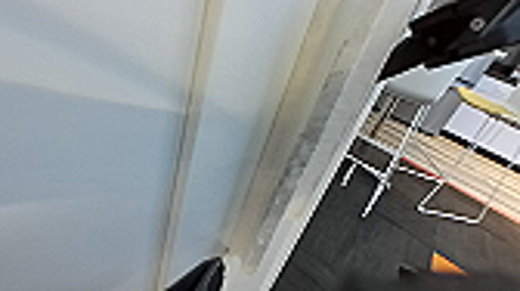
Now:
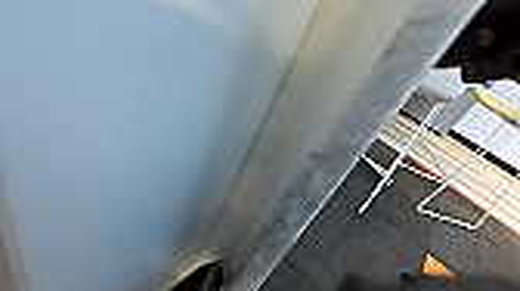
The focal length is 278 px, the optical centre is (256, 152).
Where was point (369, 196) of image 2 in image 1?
[370, 200]
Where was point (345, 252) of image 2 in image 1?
[353, 257]
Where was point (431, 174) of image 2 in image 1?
[429, 174]
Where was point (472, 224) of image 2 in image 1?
[472, 218]
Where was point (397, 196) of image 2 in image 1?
[398, 199]
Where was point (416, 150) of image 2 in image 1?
[410, 152]
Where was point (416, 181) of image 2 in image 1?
[414, 182]
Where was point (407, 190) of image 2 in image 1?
[406, 192]
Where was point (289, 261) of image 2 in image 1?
[300, 270]
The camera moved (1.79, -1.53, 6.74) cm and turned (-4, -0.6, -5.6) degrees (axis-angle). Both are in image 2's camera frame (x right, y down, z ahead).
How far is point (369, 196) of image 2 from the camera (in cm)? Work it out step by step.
Same point in image 1: (370, 200)
Lens distortion: small
With the camera's turn undone = (370, 200) rotated by (4, 0.6, 5.6) degrees = (368, 191)
Shift in y = 191 - 196 = -5 px, too small to triangulate
Estimated depth ≈ 185.3 cm
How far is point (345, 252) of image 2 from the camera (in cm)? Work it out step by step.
Same point in image 1: (353, 257)
Lens distortion: small
With the camera's turn undone = (353, 257) rotated by (4, 0.6, 5.6) degrees = (344, 245)
Shift in y = 245 - 252 = -7 px, too small to triangulate
Estimated depth ≈ 142.7 cm
